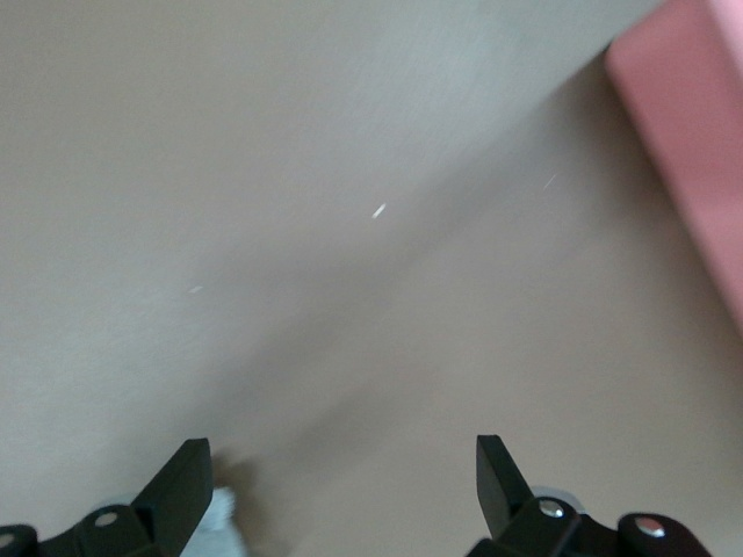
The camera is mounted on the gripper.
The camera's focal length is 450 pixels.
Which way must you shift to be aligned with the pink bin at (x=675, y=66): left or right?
My answer: right.
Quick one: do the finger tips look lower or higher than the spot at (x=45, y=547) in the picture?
In the picture, the finger tips appear higher than the spot at (x=45, y=547).
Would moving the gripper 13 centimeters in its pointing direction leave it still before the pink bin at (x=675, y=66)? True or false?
False.
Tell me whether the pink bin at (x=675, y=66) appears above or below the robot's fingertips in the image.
In the image, the pink bin at (x=675, y=66) is above the robot's fingertips.
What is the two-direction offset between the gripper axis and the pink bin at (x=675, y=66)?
Shift 16.0 centimeters to the right and 15.8 centimeters up.
